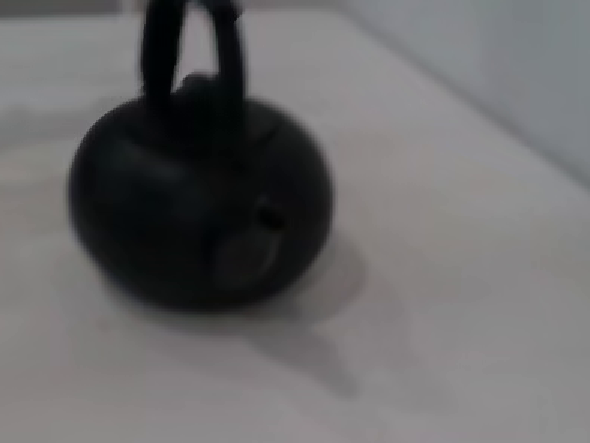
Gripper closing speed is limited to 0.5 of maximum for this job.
Checking: how far is the point at (110, 125) from my camera right now? Report lengths in mm.
440
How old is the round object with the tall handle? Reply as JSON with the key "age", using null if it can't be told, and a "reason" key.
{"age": null, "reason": "The photo can't show how old the object is."}
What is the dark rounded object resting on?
It is resting on a pale, flat surface.
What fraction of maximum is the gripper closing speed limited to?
0.5 of maximum
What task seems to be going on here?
The camera seems to be approaching or viewing a teapot, perhaps to pick it up, though no gripper is in view.
